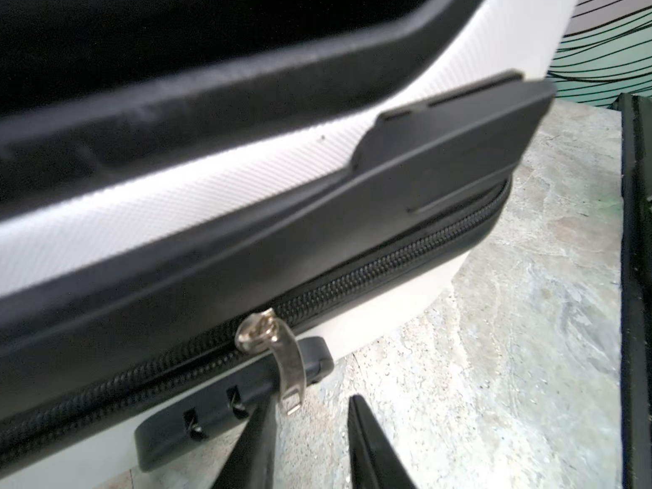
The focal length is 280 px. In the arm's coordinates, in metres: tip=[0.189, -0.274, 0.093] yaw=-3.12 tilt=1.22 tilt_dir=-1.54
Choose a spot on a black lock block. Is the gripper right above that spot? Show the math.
Black lock block: pixel (236, 403)
Where the gripper would land: (317, 447)
Error right in the image ≈ -0.027 m
Error up in the image ≈ 0.001 m
Image right, in the arm's axes = (cos(yaw), sin(yaw)) = (cos(-3.12), sin(-3.12)) = (-1.000, -0.022)
Image up, in the arm's axes = (-sin(yaw), cos(yaw)) = (0.022, -1.000)
Move = error right * image right + error up * image up = -0.027 * (-1.000, -0.022) + 0.001 * (0.022, -1.000) = (0.027, 0.000) m
Target = tip + move = (0.189, -0.274) + (0.027, 0.000) = (0.216, -0.274) m
Distance to move = sqrt(0.027^2 + 0.000^2) = 0.027 m
Lined up (within 0.02 m)? 0.027 >= 0.02, so no
